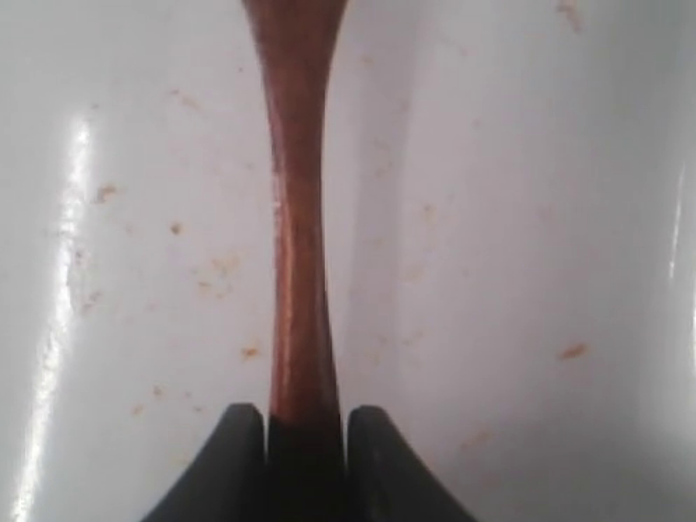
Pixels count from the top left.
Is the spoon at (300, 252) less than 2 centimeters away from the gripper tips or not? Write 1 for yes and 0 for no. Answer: 0
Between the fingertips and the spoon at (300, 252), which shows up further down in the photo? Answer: the fingertips
